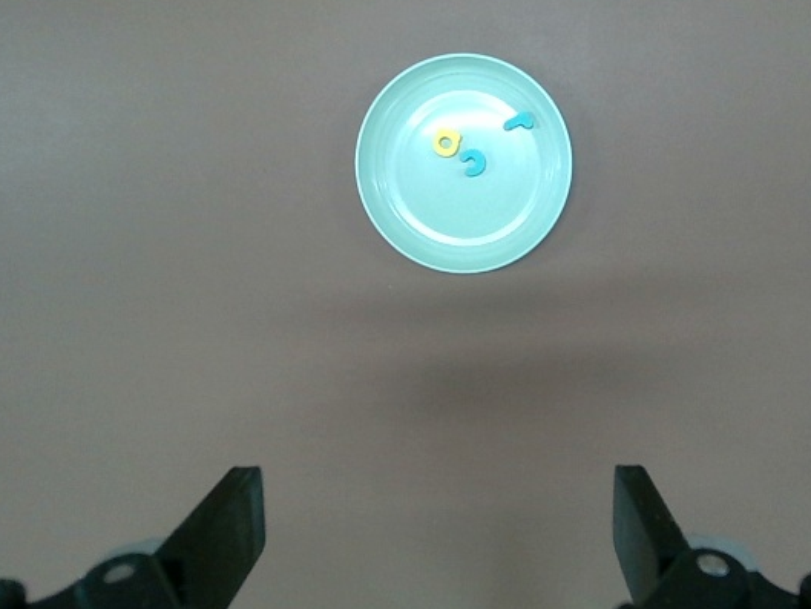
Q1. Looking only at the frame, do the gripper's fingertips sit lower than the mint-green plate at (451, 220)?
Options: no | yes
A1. yes

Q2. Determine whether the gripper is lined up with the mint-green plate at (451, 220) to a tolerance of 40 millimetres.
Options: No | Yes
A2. No

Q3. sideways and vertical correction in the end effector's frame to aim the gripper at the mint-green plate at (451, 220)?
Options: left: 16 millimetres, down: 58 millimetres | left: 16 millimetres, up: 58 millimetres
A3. left: 16 millimetres, up: 58 millimetres

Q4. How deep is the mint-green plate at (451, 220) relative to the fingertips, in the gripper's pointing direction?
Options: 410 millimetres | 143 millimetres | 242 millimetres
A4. 410 millimetres

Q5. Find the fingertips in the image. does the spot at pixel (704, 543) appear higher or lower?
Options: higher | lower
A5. lower

